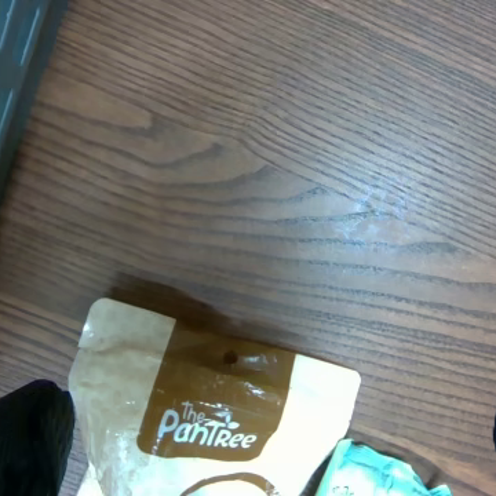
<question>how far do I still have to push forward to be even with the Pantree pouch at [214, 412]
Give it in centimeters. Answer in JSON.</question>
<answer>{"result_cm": 9.7}</answer>
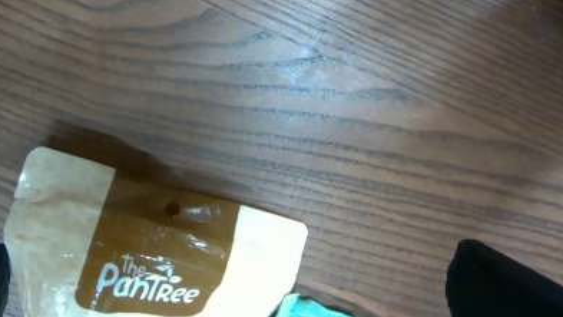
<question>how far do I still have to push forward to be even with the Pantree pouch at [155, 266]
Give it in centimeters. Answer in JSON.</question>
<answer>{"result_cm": 9.7}</answer>
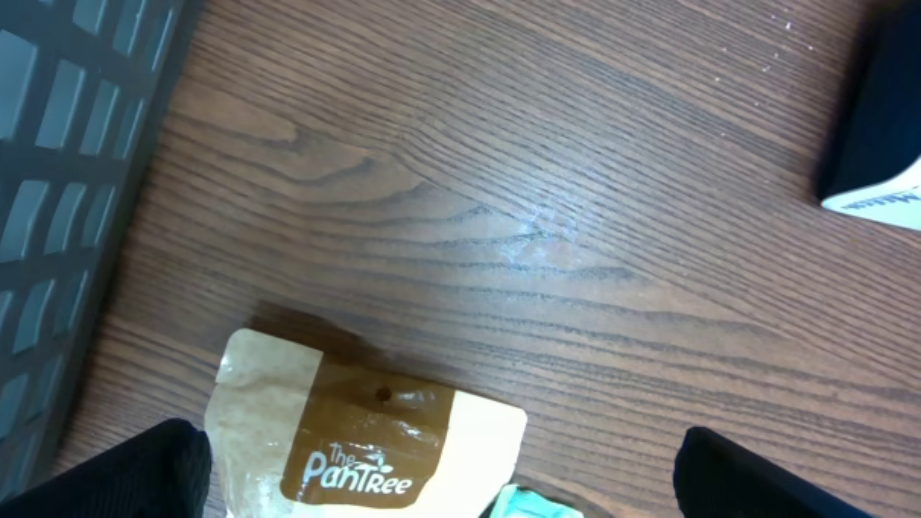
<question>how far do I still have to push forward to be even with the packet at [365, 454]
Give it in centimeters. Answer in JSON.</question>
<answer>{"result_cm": 9.7}</answer>
